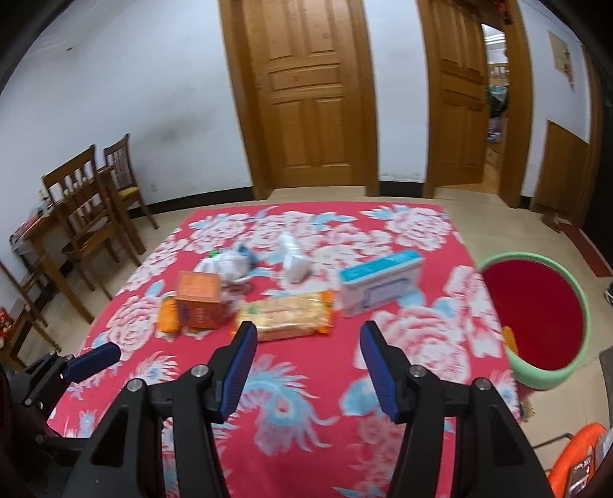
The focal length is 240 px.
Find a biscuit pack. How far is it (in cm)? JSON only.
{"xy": [291, 314], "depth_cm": 22.0}
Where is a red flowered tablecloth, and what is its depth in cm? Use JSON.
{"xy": [307, 383], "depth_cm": 18.4}
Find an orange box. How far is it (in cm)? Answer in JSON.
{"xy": [201, 299], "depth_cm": 21.1}
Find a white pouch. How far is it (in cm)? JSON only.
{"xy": [293, 259], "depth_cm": 27.0}
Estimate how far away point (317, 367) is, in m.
0.195
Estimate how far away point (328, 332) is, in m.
0.222
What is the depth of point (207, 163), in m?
1.677
